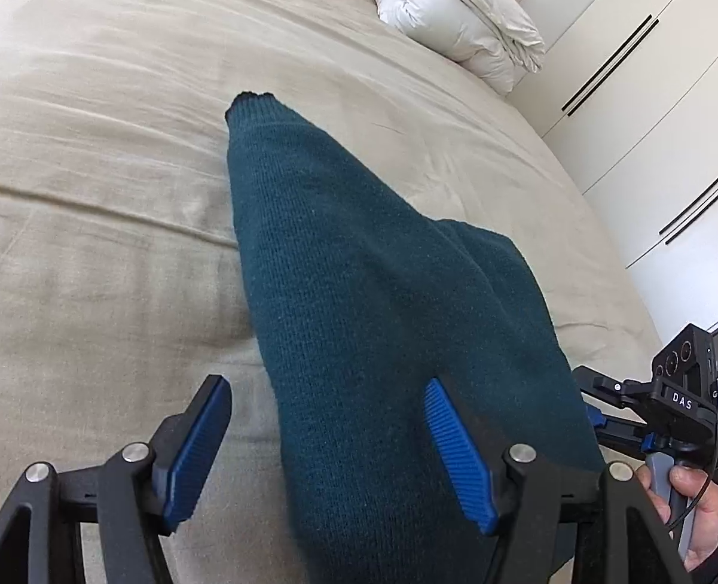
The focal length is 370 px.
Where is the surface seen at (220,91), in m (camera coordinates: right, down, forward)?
(-0.115, -0.172, 0.263)

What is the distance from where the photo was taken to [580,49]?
1.705 metres

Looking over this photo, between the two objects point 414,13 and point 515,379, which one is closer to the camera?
point 515,379

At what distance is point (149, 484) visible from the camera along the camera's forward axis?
6.1 cm

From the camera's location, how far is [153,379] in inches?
5.07

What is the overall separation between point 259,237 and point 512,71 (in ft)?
5.169

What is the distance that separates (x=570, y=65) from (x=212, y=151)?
8.551 feet

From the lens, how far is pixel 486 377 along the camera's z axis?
16.8cm

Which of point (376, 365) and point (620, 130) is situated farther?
point (620, 130)

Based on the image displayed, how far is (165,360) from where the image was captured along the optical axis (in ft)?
0.447

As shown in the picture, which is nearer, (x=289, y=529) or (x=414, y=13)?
(x=289, y=529)

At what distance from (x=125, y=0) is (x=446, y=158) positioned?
481 millimetres

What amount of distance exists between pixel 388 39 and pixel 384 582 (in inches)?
43.24

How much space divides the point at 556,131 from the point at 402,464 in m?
2.458

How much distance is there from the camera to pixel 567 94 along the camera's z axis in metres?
1.840

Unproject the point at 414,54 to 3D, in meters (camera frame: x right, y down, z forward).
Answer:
(0.171, -0.664, 0.869)

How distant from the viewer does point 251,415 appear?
14.6cm

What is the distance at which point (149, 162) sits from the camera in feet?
0.598

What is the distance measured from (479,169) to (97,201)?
50.5 centimetres

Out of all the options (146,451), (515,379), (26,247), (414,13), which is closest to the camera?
(146,451)

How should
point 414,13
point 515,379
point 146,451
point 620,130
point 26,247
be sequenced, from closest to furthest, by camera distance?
point 146,451 < point 26,247 < point 515,379 < point 414,13 < point 620,130

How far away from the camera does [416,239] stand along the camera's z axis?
0.194 meters

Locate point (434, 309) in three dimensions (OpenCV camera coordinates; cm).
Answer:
(3.6, 0.8, 16.9)
